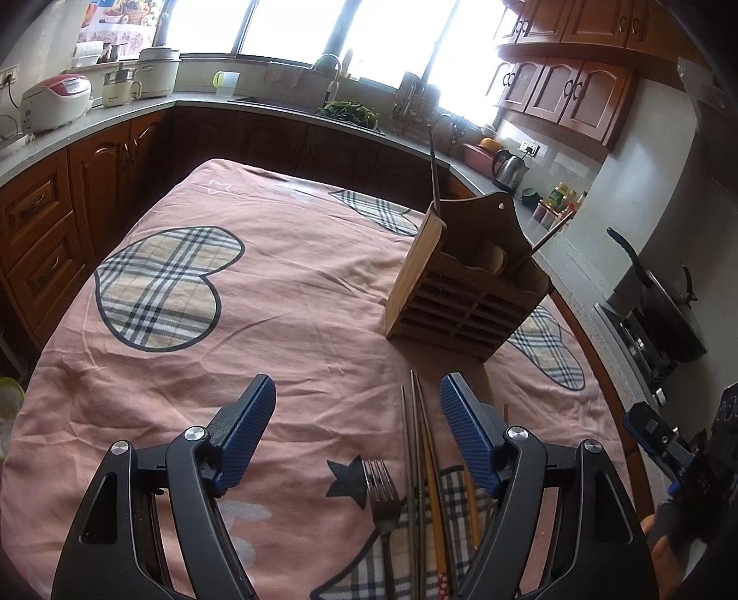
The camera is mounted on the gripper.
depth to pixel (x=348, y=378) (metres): 0.256
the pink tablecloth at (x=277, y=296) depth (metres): 0.298
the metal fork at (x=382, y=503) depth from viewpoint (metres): 0.177
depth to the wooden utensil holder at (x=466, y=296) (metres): 0.270
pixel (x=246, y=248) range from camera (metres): 0.341
